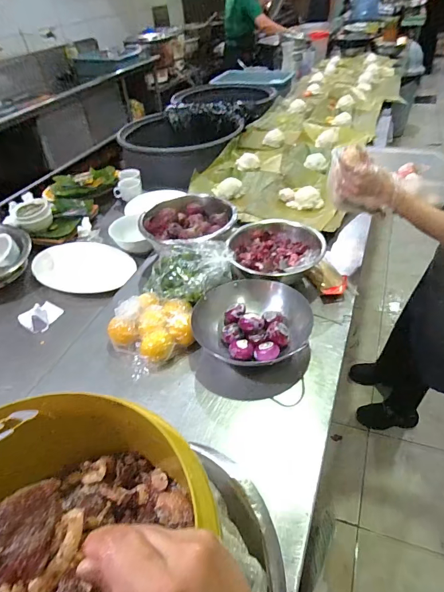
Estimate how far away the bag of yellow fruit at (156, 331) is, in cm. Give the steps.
Opposite edges: (107, 333), (193, 333)
Actual span ≈ 18.9 cm
Span in pixels = 193 - 107 = 86 px
Focal length ≈ 350 px
Depth = focal length × actual span / span in pixels = 350 × 18.9 / 86 = 76.9 cm
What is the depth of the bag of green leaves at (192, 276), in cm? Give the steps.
Opposite edges: (148, 278), (231, 278)
Actual span ≈ 20.3 cm
Span in pixels = 231 - 148 = 83 px
Depth = focal length × actual span / span in pixels = 350 × 20.3 / 83 = 85.6 cm
